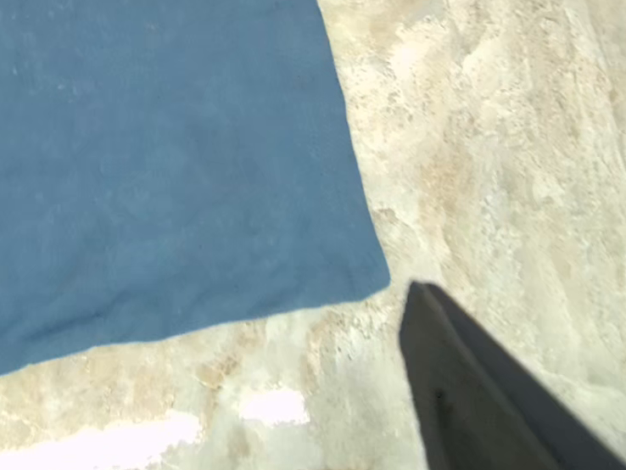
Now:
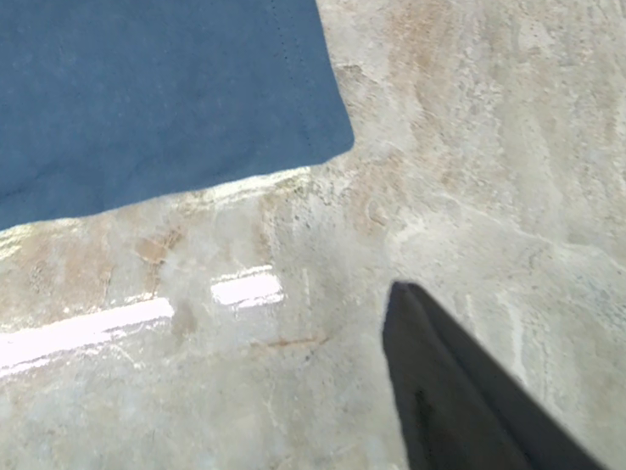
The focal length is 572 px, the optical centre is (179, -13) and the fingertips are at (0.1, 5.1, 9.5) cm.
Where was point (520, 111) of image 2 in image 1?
[537, 256]
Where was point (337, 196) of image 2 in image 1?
[375, 330]
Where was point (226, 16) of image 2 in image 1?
[277, 162]
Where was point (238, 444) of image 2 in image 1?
out of view
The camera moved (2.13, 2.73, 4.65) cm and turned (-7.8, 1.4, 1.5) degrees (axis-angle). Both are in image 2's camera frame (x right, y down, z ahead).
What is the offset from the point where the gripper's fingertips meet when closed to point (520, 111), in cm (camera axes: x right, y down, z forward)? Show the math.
Same point in image 1: (537, 256)
Lens distortion: small, but non-square pixels can throw off triangulation
Depth: about 23.8 cm
Right of the camera: about 14.3 cm
Down from the camera: about 4.8 cm
From the fingertips = (right, down, depth) - fingertips = (14.3, 4.8, 23.8) - (0.1, 5.1, 9.5) = (14.2, -0.3, 14.3) cm
Would the fingertips close on that exact spot? no
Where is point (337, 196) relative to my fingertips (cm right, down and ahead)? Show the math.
Same point in image 1: (375, 330)
Lens distortion: small, but non-square pixels can throw off triangulation
Depth: about 22.9 cm
Right of the camera: about 6.4 cm
Down from the camera: about 7.8 cm
From the fingertips = (right, down, depth) - fingertips = (6.4, 7.8, 22.9) - (0.1, 5.1, 9.5) = (6.3, 2.7, 13.4) cm
Would the fingertips close on that exact spot? no
